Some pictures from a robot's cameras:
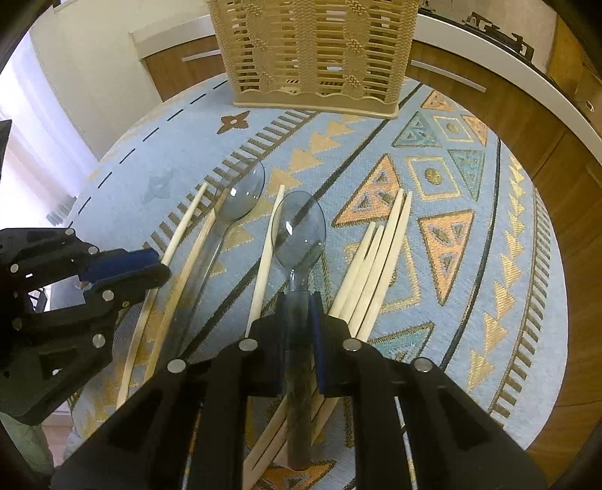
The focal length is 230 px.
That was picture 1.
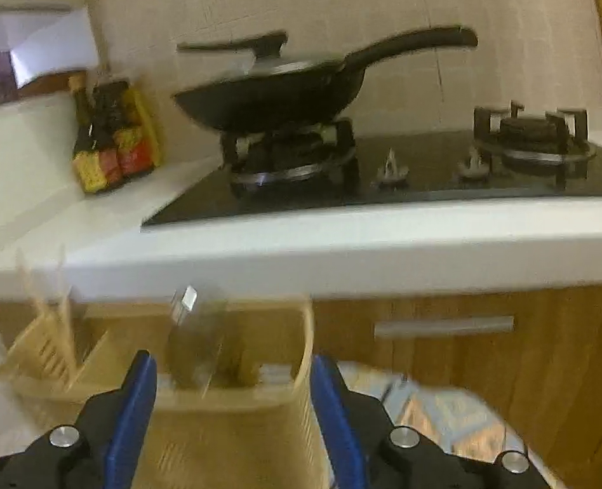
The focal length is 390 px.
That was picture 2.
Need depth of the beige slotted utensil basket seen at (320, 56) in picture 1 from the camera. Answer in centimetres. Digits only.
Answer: 15.5
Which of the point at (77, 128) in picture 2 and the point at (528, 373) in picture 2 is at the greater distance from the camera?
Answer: point at (77, 128) in picture 2
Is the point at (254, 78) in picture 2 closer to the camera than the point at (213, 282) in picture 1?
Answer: no
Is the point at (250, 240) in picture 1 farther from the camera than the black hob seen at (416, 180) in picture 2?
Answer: no
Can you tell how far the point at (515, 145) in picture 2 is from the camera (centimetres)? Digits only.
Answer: 52.2
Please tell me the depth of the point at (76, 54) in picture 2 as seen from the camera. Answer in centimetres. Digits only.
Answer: 84.6
